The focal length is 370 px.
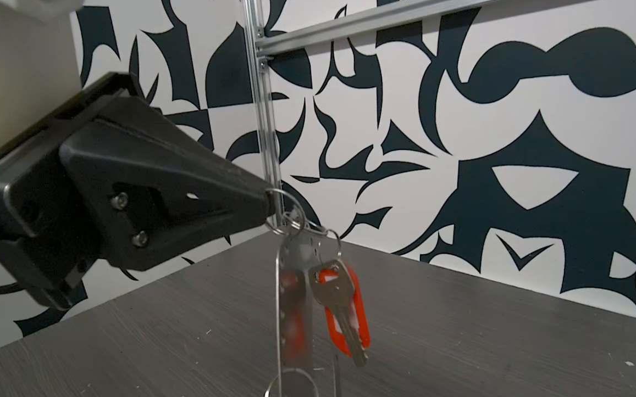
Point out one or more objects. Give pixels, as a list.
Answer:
- key ring (305, 375)

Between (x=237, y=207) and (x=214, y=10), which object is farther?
(x=214, y=10)

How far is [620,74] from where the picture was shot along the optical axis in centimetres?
46.7

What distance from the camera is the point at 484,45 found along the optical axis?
56.4 centimetres

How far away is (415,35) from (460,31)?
74mm

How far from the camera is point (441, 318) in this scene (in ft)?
1.669

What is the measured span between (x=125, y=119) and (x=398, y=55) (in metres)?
0.577

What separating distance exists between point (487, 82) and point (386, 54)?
0.612 ft

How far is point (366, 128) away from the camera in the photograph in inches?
29.02

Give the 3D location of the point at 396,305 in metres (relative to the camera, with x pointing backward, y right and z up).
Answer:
(-0.554, 0.120, -0.155)

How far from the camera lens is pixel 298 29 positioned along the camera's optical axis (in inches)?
30.94

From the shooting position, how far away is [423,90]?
641mm

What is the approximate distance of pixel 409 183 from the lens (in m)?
0.694

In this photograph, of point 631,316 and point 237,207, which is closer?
point 237,207

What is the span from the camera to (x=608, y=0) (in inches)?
18.30

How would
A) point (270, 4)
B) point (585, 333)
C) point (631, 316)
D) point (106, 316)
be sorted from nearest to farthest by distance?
1. point (585, 333)
2. point (631, 316)
3. point (106, 316)
4. point (270, 4)

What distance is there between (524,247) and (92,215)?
23.43 inches

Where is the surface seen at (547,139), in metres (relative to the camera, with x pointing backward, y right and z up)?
(-0.528, 0.323, 0.074)
